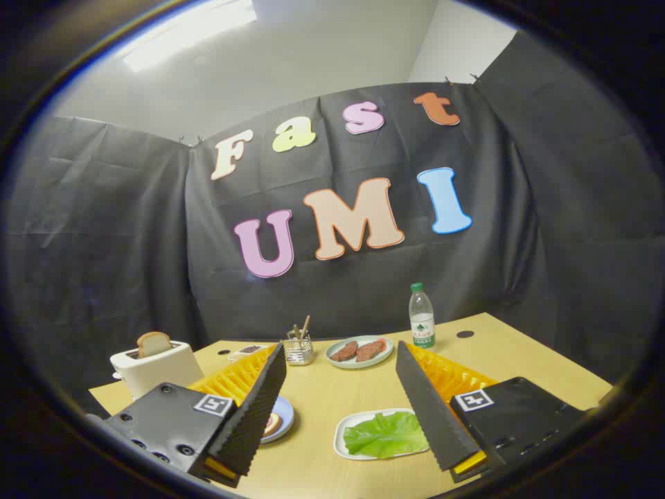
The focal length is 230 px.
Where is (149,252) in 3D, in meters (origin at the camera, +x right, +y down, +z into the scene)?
(-0.908, 0.004, 0.859)

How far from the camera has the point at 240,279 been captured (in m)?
1.03

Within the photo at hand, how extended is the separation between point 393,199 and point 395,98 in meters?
0.76

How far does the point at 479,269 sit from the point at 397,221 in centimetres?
41.1

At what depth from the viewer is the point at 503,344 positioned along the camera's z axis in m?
0.41

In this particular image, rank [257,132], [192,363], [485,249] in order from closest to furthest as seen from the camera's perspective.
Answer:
[192,363] < [485,249] < [257,132]

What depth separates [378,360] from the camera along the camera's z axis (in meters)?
0.52

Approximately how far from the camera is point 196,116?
117.9 centimetres

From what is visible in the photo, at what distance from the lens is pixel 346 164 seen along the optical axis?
3.235 feet

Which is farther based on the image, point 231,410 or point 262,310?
point 262,310

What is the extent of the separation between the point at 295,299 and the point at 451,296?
66.2cm

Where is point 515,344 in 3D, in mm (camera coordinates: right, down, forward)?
(454, 268, 379)

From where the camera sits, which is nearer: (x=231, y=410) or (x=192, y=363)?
(x=231, y=410)

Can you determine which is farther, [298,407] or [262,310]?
[262,310]

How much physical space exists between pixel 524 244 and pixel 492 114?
0.85 m

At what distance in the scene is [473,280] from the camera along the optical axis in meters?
0.77

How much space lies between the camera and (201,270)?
1063mm

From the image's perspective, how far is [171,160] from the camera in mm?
1053

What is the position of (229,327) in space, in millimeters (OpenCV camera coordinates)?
(-529, 447, 1011)

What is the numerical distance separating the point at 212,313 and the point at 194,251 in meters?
0.39

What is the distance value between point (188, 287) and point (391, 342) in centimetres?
106.0

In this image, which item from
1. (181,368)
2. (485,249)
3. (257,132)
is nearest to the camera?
(181,368)

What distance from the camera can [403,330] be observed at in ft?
2.82
